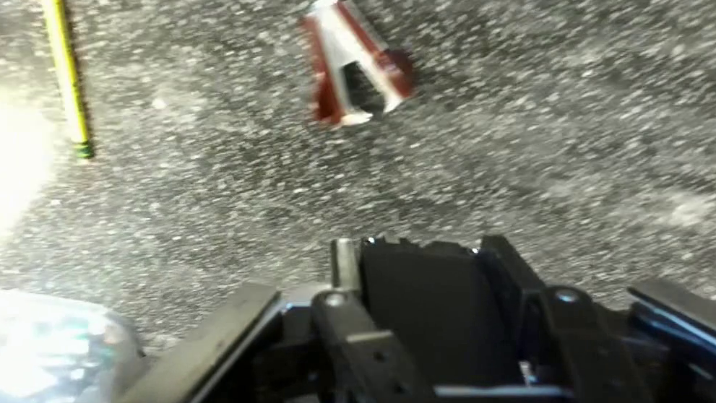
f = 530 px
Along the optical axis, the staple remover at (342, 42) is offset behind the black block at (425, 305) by 10.7 centimetres.
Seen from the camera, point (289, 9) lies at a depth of 25.1 centimetres.
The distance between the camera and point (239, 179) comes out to 32.7 centimetres.
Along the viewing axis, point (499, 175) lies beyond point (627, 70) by 5.0 centimetres.
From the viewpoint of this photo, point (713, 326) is 11.6 centimetres away.
